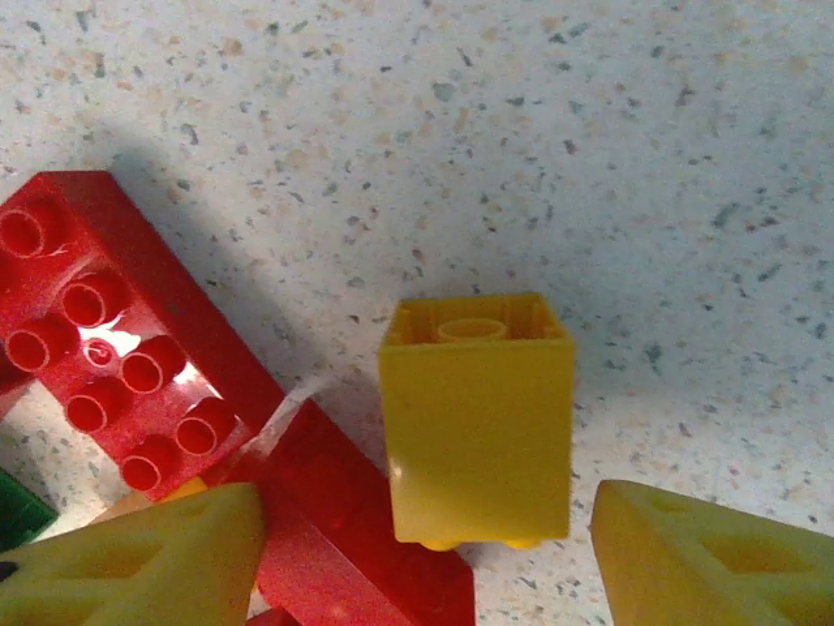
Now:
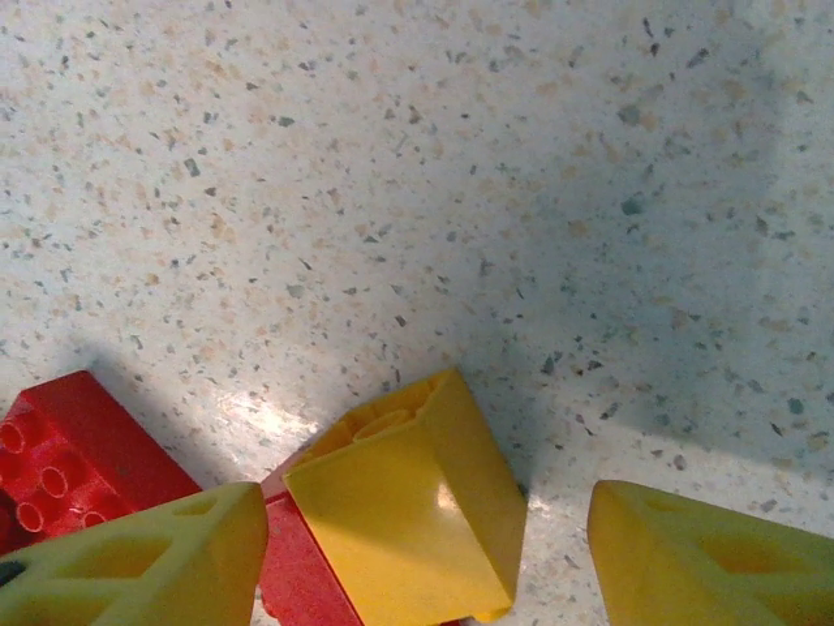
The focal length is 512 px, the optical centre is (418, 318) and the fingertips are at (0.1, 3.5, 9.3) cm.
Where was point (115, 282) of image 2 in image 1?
[169, 43]
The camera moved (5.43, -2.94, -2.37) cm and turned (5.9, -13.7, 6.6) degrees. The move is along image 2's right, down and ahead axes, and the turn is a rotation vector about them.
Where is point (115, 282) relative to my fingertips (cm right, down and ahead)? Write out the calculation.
Match in image 1: (169, 43)
Lens distortion: small
With the camera's turn undone = (169, 43) rotated by (-5.9, 13.7, -6.6) degrees = (291, 147)
Parallax in x = 291 − 115 = 176 px
Pixels from centre = 291 − 418 = -127 px
Depth = (focal length × move right − pixels from centre × move ahead) ÷ parallax = (512 × 5.43 − (-127) × (-2.37)) ÷ 176 = (2780.16 − 300.99) ÷ 176 = 2479.17 ÷ 176 = 14.1 cm
Right of the camera ≈ -8.5 cm
Down from the camera ≈ -1.0 cm
Offset = (right, down, depth) − fingertips = (-8.5, -1.0, 14.1) − (0.1, 3.5, 9.3) = (-8.6, -4.5, 4.8) cm
Between the fingers? no
